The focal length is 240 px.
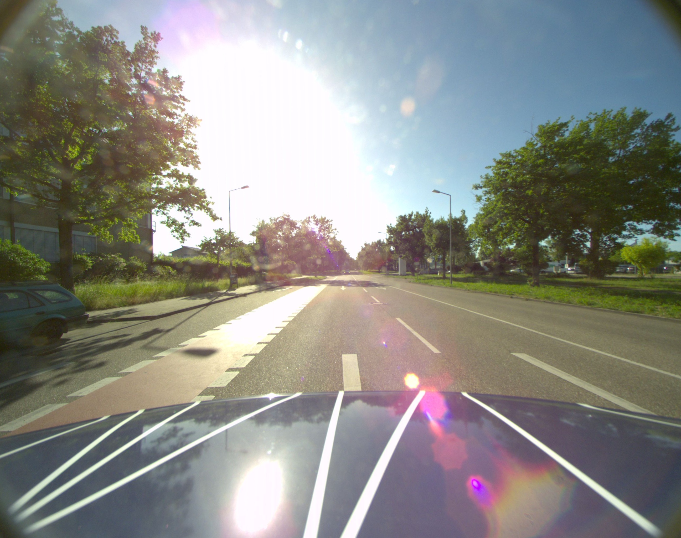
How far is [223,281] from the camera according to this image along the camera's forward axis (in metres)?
23.3

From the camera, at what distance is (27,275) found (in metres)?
10.8

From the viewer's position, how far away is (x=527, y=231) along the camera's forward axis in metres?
15.9

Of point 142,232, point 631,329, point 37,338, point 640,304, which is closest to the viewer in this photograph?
point 37,338

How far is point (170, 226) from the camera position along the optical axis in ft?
50.0

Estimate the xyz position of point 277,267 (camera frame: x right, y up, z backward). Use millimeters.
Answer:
(-17374, 1221, -64696)

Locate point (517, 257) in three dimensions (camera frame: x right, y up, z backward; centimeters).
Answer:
(3697, 299, -5043)

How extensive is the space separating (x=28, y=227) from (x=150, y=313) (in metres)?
14.5

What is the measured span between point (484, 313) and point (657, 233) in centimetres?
1499

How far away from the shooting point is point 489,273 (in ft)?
112

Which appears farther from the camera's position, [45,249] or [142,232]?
[142,232]

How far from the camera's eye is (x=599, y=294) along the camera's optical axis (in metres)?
12.2

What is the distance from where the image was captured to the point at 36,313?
17.5 ft

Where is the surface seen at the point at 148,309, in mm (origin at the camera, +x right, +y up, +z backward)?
(-8634, -1659, -10650)

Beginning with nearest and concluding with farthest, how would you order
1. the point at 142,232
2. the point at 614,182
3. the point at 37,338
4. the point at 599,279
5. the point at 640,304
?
the point at 37,338 < the point at 640,304 < the point at 614,182 < the point at 599,279 < the point at 142,232

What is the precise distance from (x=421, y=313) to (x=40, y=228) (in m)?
24.5

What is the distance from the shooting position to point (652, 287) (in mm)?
14987

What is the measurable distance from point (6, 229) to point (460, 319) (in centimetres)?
2536

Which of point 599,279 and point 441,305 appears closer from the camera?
point 441,305

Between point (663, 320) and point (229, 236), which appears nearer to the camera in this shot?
point (663, 320)

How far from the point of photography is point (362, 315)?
27.9 ft

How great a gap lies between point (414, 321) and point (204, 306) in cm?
968

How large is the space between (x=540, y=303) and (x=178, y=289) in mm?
19837
